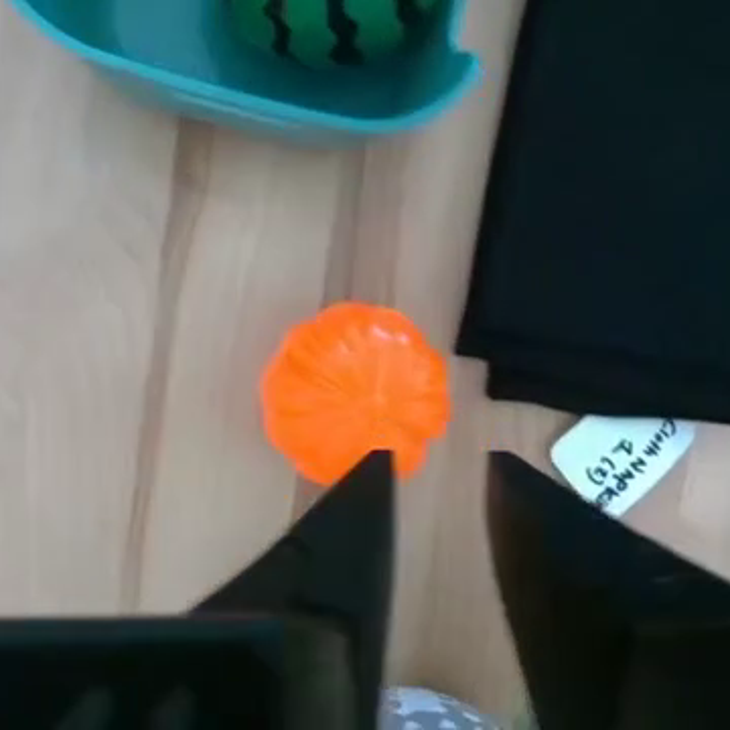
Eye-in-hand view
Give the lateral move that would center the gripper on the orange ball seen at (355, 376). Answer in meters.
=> left: 0.018 meters
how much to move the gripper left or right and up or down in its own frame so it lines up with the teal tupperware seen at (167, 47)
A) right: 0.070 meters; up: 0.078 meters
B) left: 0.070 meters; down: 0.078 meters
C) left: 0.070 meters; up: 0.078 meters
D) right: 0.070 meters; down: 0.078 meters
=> C
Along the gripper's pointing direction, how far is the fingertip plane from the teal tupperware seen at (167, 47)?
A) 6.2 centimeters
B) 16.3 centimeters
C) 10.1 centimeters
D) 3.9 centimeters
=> C
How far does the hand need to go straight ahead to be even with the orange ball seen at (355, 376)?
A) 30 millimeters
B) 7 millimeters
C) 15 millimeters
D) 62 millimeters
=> D
